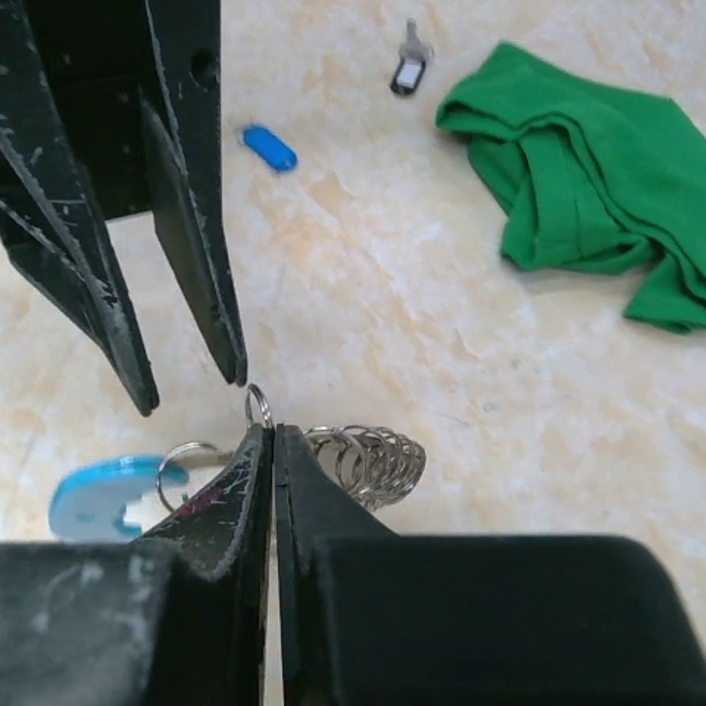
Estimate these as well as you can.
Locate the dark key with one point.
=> x=411, y=68
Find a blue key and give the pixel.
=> x=266, y=146
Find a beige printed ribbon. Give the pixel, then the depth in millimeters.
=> I'd need a view that shows the beige printed ribbon, and this one doesn't.
